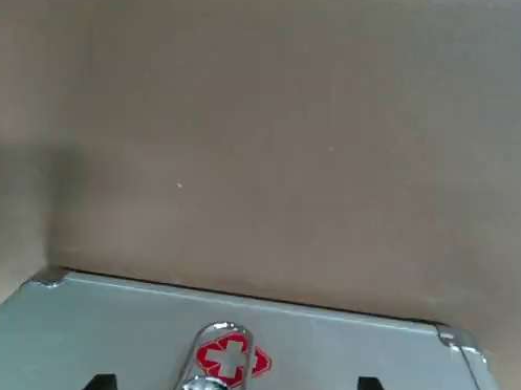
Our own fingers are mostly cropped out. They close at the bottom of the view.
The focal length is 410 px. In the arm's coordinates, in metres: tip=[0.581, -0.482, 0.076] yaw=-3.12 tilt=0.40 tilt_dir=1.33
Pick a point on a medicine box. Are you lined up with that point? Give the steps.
Medicine box: pixel (344, 351)
Going straight down, the gripper lands at: (240, 382)
Offset right in the picture ~ 0.043 m
Offset up in the picture ~ -0.016 m, after correcting for the viewing angle (in raw pixels, the point is above the landing spot)
Picture right, in the arm's axes = (cos(yaw), sin(yaw)) = (cos(-3.12), sin(-3.12)) = (-1.000, -0.022)
Picture up, in the arm's axes = (-sin(yaw), cos(yaw)) = (0.022, -1.000)
Move = offset right * picture right + offset up * picture up = 0.043 * (-1.000, -0.022) + (-0.016) * (0.022, -1.000) = (-0.043, 0.015) m
Target = tip + move = (0.581, -0.482) + (-0.043, 0.015) = (0.538, -0.467) m
Distance to move = sqrt((-0.043)**2 + 0.015**2) = 0.046 m
Lined up (within 0.02 m)? 0.046 >= 0.02, so no
